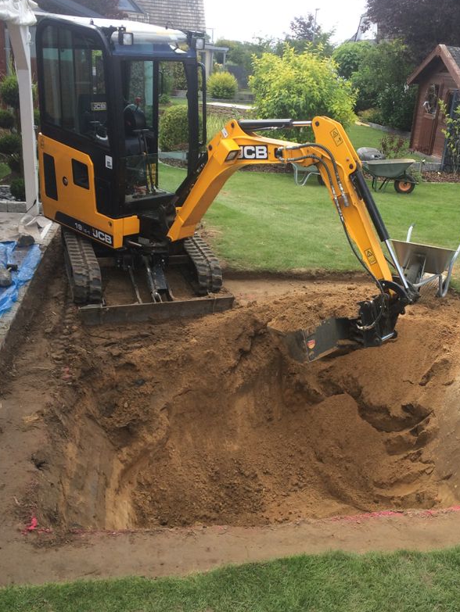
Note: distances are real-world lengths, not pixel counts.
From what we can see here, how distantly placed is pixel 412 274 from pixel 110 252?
12.7ft

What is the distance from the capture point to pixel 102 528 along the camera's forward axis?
4596 mm

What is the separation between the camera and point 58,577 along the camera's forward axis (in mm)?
3574

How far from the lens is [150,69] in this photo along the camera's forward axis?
7521 mm

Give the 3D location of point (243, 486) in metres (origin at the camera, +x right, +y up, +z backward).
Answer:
(0.13, -1.68, -5.69)

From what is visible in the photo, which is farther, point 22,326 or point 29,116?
point 29,116

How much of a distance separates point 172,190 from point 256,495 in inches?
313

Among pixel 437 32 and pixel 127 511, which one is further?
pixel 437 32

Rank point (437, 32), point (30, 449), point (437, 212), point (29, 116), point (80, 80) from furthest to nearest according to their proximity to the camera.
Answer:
point (437, 32) > point (437, 212) > point (29, 116) > point (80, 80) > point (30, 449)

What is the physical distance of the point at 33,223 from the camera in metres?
9.20

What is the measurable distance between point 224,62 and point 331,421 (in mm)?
39117

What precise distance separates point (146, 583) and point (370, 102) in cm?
2827

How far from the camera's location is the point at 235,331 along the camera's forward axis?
6766 mm

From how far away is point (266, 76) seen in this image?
16.6 metres

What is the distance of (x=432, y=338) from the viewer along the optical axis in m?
6.64

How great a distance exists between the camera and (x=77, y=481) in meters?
4.86

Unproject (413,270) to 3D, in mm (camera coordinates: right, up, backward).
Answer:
(2385, 468, -7847)

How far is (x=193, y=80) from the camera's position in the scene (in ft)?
23.6

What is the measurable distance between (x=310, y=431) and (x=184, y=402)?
1348 millimetres

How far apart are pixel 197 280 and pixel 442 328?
9.70 feet

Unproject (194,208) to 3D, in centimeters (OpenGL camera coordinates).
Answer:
(-42, 116, -722)

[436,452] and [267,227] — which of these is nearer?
[436,452]

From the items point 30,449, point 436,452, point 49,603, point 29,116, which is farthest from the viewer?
point 29,116
